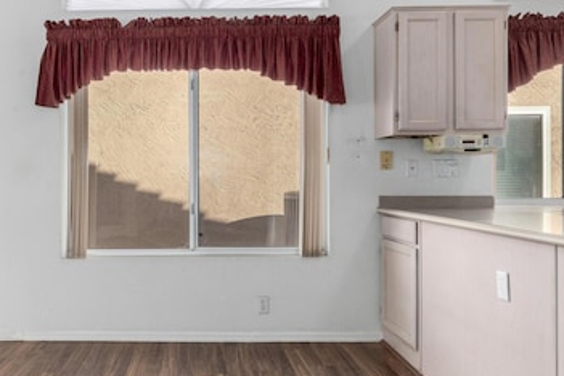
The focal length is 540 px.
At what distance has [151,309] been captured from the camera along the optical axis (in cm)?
379

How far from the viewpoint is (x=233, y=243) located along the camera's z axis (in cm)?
401

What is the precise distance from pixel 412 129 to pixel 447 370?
1471mm

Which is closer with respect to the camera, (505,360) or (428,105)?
(505,360)

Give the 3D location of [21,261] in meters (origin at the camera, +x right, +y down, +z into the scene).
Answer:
(-1.87, 0.53, 3.65)

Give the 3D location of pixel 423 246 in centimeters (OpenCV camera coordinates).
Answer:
(80, 34, 332)

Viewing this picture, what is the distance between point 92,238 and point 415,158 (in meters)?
2.43

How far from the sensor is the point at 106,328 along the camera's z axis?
12.3 ft

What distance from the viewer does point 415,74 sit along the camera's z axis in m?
3.61

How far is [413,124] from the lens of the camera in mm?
3622

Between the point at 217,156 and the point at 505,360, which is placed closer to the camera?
the point at 505,360

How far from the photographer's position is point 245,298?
389 centimetres

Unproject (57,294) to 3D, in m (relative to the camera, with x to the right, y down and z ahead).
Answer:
(-1.61, 0.77, 3.69)

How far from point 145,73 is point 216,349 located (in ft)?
6.71

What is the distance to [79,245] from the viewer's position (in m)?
3.73

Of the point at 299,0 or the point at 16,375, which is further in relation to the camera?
the point at 299,0

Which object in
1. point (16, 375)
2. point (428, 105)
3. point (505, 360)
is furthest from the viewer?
point (428, 105)

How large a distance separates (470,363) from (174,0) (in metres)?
2.96

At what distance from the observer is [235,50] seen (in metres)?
3.75

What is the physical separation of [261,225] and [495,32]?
2.00m

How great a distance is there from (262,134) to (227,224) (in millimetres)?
719

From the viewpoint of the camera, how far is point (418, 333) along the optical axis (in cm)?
336

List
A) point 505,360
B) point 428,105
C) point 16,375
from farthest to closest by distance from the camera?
point 428,105
point 16,375
point 505,360
